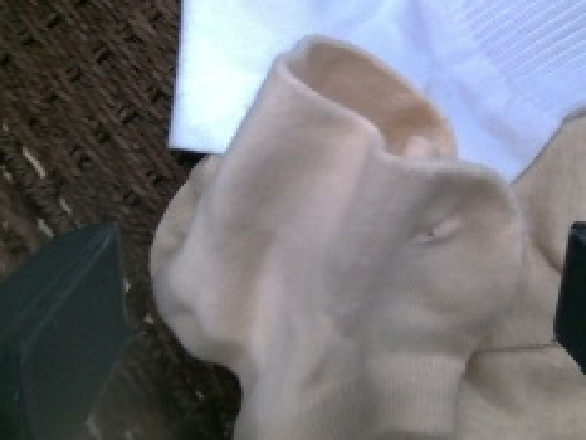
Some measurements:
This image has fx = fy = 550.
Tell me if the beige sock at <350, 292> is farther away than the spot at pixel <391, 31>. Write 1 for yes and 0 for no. 0
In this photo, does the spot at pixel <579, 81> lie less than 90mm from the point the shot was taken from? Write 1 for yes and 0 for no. 0
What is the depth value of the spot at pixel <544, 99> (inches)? About 6in.
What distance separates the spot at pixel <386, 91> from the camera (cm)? That's 14cm.
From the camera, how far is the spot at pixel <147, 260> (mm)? Somewhere near 189mm.
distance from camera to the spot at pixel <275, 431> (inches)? Around 5in.
